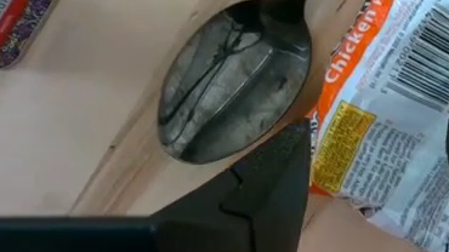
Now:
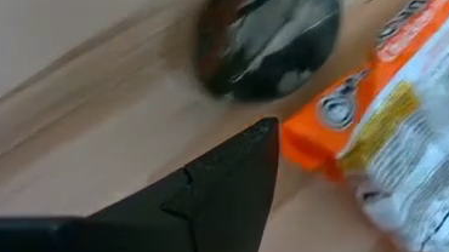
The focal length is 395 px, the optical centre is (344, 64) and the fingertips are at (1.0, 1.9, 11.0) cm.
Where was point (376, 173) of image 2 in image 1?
[354, 194]
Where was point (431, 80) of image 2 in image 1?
[374, 91]
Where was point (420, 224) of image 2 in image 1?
[437, 227]
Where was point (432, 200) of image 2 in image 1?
[447, 199]
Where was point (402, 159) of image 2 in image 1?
[378, 174]
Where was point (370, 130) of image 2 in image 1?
[323, 159]
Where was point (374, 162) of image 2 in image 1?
[345, 185]
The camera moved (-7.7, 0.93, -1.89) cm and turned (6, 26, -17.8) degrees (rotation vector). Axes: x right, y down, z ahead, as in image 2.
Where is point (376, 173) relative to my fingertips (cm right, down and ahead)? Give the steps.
In image 1: (354, 194)
Lens distortion: small
Corrected for the turn = (354, 194) rotated by (-6, -26, 17.8) degrees = (105, 227)
Parallax in x = 105 - 376 = -271 px
Pixels from centre = 105 - 344 = -239 px
Depth = (focal length × move right - pixels from centre × move ahead) / parallax = (395 × (-7.7) - (-239) × (-1.89)) / (-271) = (-3041.5 - 451.71) / (-271) = -3493.21 / (-271) = 12.9 cm
Right of the camera = (x - centre x) × depth / focal length = (376 - 344) × 12.9 / 395 = 1.0 cm
Down from the camera = (y - centre y) × depth / focal length = (173 - 64) × 12.9 / 395 = 3.6 cm
Offset = (right, down, depth) - fingertips = (1.0, 3.6, 12.9) - (1.0, 1.9, 11.0) = (0.0, 1.7, 1.9) cm
Between the fingers? no
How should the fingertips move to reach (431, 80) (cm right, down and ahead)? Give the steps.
In image 1: (374, 91)
Lens distortion: small
Corrected for the turn = (374, 91) rotated by (-6, -26, 17.8) degrees = (171, 116)
Parallax in x = 171 - 431 = -260 px
Pixels from centre = 171 - 344 = -173 px
Depth = (focal length × move right - pixels from centre × move ahead) / parallax = (395 × (-7.7) - (-173) × (-1.89)) / (-260) = (-3041.5 - 326.97) / (-260) = -3368.47 / (-260) = 13.0 cm
Right of the camera = (x - centre x) × depth / focal length = (431 - 344) × 13.0 / 395 = 2.9 cm
Down from the camera = (y - centre y) × depth / focal length = (80 - 64) × 13.0 / 395 = 0.5 cm
Offset = (right, down, depth) - fingertips = (2.9, 0.5, 13.0) - (1.0, 1.9, 11.0) = (1.9, -1.4, 2.0) cm
Between the fingers? no
